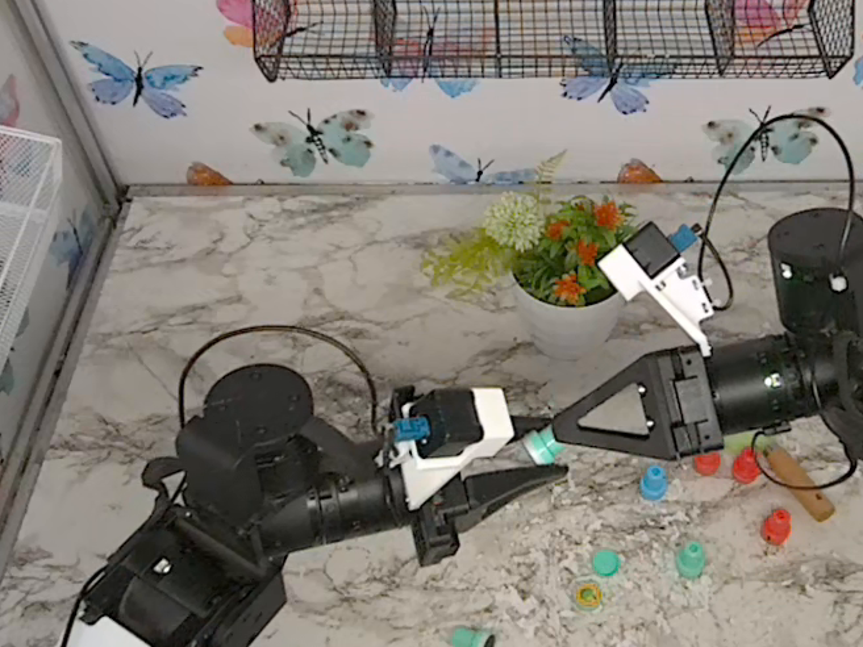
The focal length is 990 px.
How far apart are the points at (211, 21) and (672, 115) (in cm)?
54.1
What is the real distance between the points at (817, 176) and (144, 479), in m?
0.954
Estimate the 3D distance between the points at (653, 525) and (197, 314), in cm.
55.8
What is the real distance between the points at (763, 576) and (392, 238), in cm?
57.2
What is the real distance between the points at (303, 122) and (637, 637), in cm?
70.3
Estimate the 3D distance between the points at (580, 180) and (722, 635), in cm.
60.4
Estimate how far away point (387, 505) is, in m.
0.585
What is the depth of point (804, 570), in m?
0.922
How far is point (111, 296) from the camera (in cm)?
114.6
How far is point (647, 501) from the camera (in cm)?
96.5
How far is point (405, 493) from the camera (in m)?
0.587
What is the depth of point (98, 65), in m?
1.127
